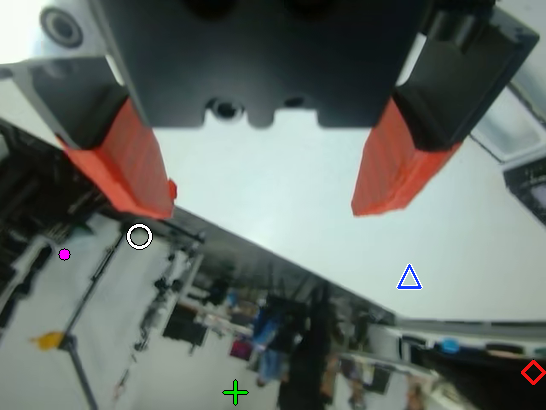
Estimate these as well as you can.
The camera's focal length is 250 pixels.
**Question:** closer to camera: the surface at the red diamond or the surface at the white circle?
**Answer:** The surface at the red diamond.

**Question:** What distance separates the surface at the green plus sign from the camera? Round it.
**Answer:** Approx. 2.8 m.

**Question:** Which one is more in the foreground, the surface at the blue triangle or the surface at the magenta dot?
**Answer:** The surface at the blue triangle.

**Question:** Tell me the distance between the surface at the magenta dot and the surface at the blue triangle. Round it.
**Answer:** Approx. 2.6 m.

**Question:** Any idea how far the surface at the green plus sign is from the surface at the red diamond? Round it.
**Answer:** Approx. 3.0 m.

